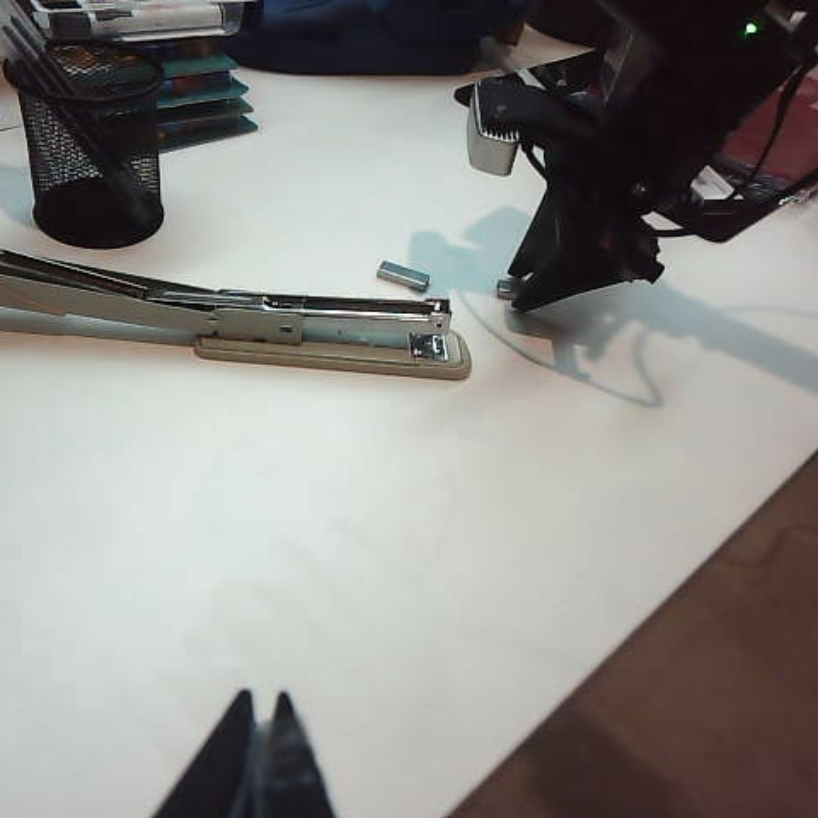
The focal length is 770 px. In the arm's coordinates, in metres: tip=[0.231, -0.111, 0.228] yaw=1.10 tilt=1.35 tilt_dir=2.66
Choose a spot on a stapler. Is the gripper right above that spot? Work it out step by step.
Stapler: pixel (290, 314)
Spot straight below the gripper: below the picture
Offset right in the picture ≈ -0.013 m
Offset up in the picture ≈ 0.308 m
Picture right, in the arm's axes = (cos(yaw), sin(yaw)) = (cos(1.10), sin(1.10)) = (0.454, 0.891)
Picture up, in the arm's axes = (-sin(yaw), cos(yaw)) = (-0.891, 0.454)
Move = offset right * picture right + offset up * picture up = -0.013 * (0.454, 0.891) + 0.308 * (-0.891, 0.454) = (-0.280, 0.128) m
Target = tip + move = (0.231, -0.111) + (-0.280, 0.128) = (-0.049, 0.017) m
Length of the move = sqrt((-0.280)^2 + 0.128^2) = 0.308 m
Lined up (within 0.02 m)? 0.308 >= 0.02, so no
